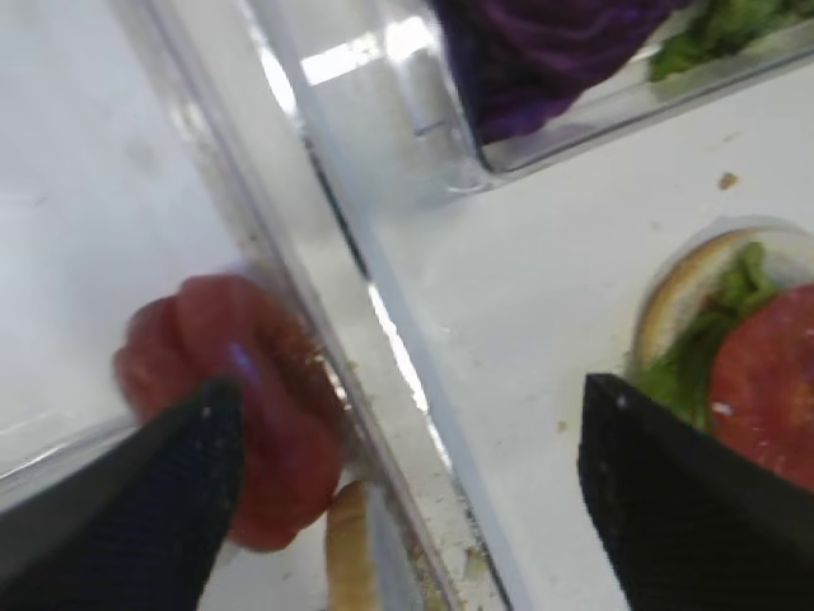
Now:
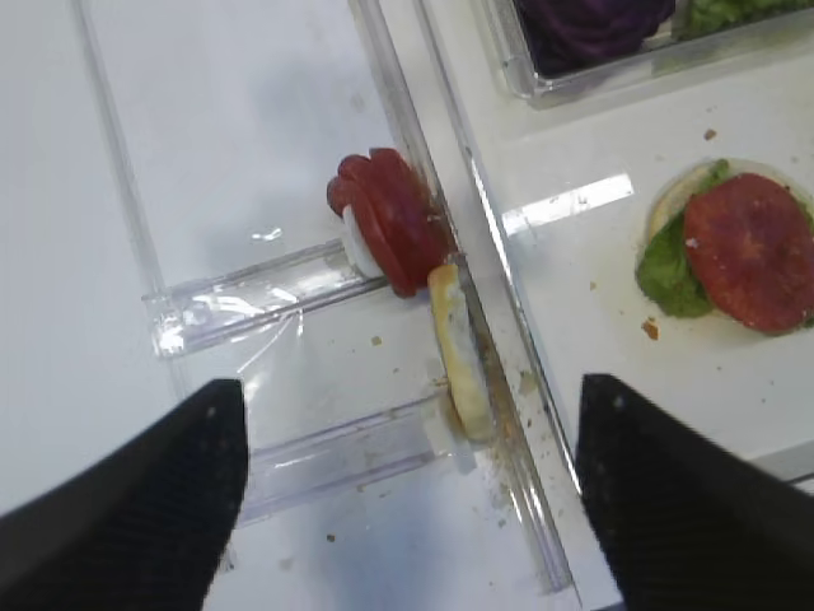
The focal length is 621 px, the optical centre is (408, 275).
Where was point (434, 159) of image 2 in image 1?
[303, 262]
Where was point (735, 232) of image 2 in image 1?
[783, 384]
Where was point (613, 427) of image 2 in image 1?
on the gripper
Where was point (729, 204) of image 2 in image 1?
[777, 342]
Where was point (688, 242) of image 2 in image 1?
[718, 407]
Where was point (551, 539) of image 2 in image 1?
out of view
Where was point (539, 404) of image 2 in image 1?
[493, 588]
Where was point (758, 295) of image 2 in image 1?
[803, 466]
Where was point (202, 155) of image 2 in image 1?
out of view
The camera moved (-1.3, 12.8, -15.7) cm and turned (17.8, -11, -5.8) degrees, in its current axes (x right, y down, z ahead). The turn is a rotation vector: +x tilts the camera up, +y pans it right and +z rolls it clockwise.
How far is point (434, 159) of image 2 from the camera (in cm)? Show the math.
Same point in image 1: (303, 262)
Lens distortion: small
With the camera's turn undone = (303, 262) rotated by (-17.8, 11, 5.8) degrees = (414, 454)
Disparity in y = 454 − 159 = 295 px
Pixels from centre = 454 − 275 = 179 px
Depth = (focal length × move down − pixels from centre × move ahead) / disparity = (621 × 12.8 − 179 × (-15.7)) / 295 = (7948.8 − (-2810.3)) / 295 = 10759.1 / 295 = 36.5 cm
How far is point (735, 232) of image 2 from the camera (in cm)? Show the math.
Same point in image 1: (783, 384)
Lens distortion: small
With the camera's turn undone = (783, 384) rotated by (-17.8, 11, 5.8) degrees = (1012, 701)
Disparity in y = 701 − 232 = 469 px
Pixels from centre = 701 − 275 = 426 px
Depth = (focal length × move down − pixels from centre × move ahead) / disparity = (621 × 12.8 − 426 × (-15.7)) / 469 = (7948.8 − (-6688.2)) / 469 = 14637 / 469 = 31.2 cm
